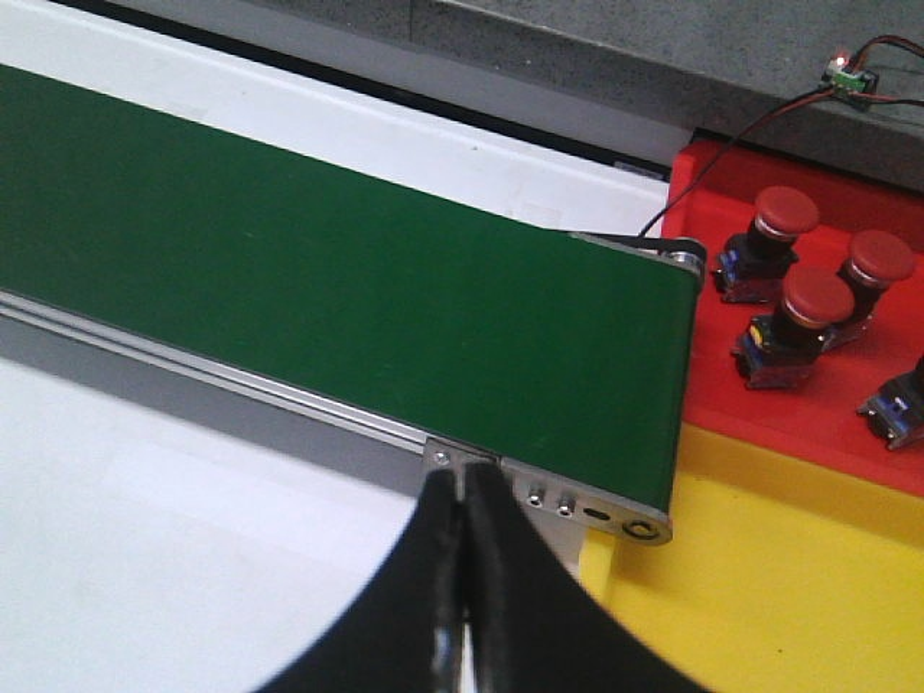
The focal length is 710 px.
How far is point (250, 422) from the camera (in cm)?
38.9
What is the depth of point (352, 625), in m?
0.072
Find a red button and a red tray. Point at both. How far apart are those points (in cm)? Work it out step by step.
Red button: pixel (787, 210), depth ~ 42.6 cm
Red tray: pixel (810, 422), depth ~ 42.6 cm
Offset across the image ~ 12.7 cm
Depth offset = 42.6 - 42.6 = 0.0 cm
Total distance = sqrt(offset across the image**2 + depth offset**2) = sqrt(12.7**2 + 0.0**2) = 12.7 cm
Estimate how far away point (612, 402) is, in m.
0.338
